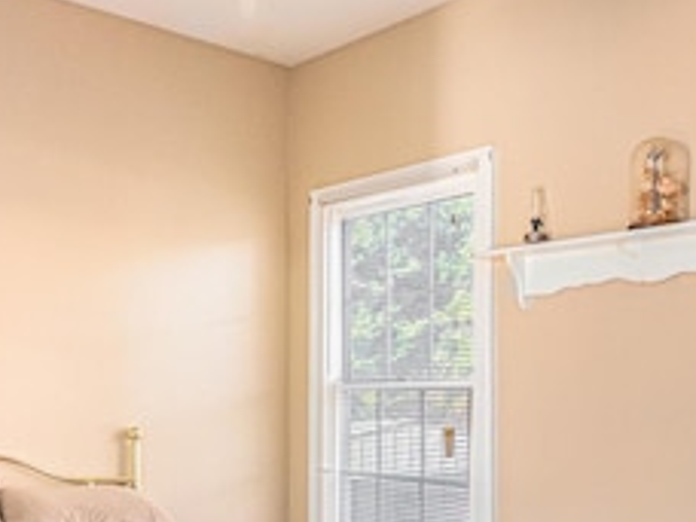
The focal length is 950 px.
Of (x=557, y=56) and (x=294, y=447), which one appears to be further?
(x=294, y=447)

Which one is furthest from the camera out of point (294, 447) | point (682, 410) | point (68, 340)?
point (294, 447)

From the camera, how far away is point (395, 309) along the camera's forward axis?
4.04 metres

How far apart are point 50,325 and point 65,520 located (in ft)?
2.68

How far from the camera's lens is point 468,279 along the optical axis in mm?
3744

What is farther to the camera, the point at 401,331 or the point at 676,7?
the point at 401,331

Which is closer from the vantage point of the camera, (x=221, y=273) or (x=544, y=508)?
(x=544, y=508)

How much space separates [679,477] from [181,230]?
217cm

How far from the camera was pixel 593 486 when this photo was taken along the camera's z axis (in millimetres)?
3218

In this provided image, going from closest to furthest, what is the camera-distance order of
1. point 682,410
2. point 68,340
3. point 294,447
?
point 682,410, point 68,340, point 294,447

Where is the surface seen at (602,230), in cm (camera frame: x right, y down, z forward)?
(83, -9, 331)

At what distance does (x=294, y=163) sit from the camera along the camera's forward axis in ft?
14.7

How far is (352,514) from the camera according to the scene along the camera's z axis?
4067mm

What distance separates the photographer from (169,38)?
4103 millimetres

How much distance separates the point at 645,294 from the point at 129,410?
6.50ft

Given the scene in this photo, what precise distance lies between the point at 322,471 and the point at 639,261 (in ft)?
5.59

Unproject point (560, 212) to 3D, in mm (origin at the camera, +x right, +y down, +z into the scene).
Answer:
(718, -152, 3433)

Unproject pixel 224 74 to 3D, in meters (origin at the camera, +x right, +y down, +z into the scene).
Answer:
(-0.56, -0.80, 4.30)

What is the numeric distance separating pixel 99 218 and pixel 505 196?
156 centimetres

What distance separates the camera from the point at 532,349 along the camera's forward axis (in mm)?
3455

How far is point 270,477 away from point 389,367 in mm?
777

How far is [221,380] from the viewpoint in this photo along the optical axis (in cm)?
410

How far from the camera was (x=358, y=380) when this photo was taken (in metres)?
4.15
